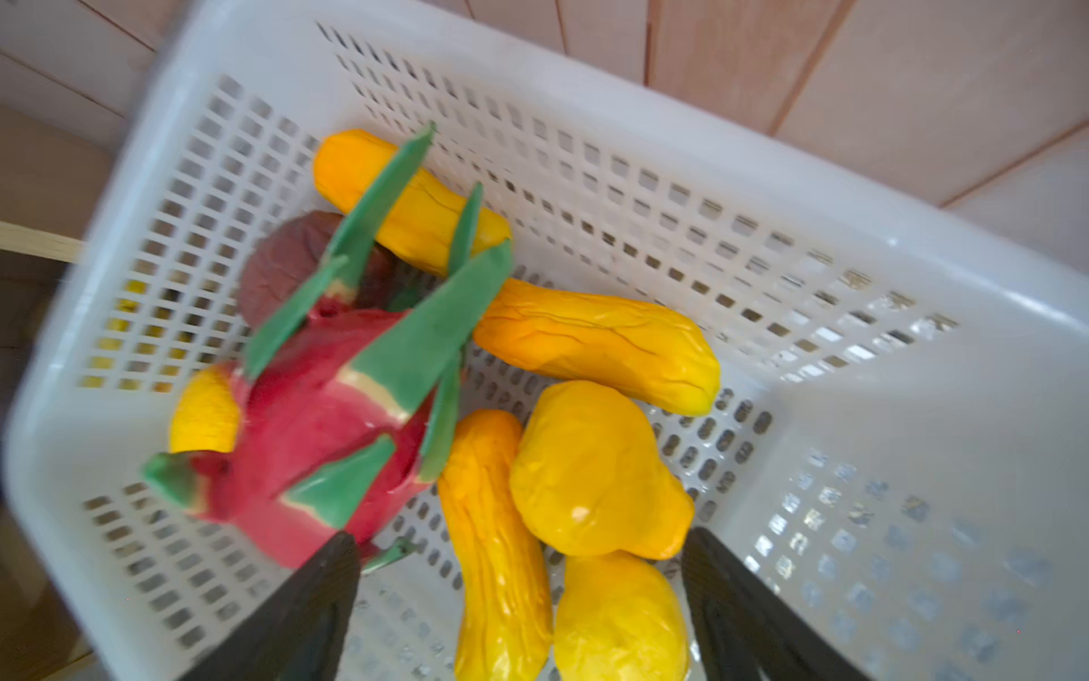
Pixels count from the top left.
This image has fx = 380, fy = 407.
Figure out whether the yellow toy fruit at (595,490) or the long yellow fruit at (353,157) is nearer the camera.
From the camera's viewpoint, the closer of the long yellow fruit at (353,157) and the yellow toy fruit at (595,490) is the yellow toy fruit.
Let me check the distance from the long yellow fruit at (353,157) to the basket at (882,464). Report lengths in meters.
Measured point to point, the long yellow fruit at (353,157) and the basket at (882,464) are 0.255m apart.
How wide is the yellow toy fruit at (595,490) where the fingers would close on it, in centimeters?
In reality, the yellow toy fruit at (595,490) is 7.9cm wide.
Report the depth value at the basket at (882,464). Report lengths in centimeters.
The basket at (882,464) is at a depth of 12.9cm.
